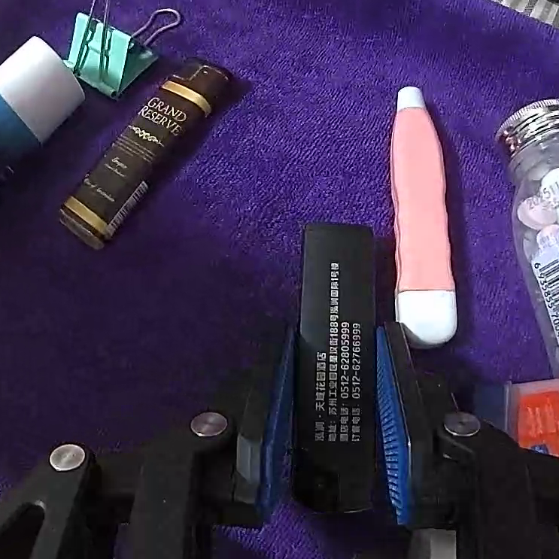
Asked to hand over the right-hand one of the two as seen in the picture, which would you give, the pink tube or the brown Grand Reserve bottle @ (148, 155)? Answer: The pink tube
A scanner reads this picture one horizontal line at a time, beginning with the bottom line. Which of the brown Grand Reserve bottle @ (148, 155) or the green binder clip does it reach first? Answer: The brown Grand Reserve bottle
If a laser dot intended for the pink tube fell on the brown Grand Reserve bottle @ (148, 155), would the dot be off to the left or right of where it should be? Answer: Left
